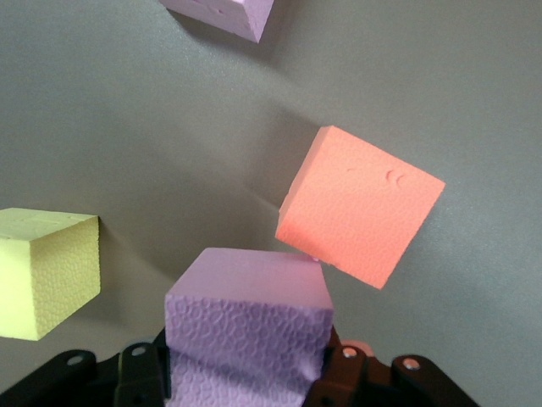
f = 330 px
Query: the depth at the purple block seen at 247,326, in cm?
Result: 12.2 cm
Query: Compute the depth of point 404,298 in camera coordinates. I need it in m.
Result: 0.227 m
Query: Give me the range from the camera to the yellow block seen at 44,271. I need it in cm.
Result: 18.4 cm
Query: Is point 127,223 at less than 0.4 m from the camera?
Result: yes
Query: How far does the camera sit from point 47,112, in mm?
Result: 217 mm
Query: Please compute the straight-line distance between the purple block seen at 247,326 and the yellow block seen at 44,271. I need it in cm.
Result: 13.6 cm
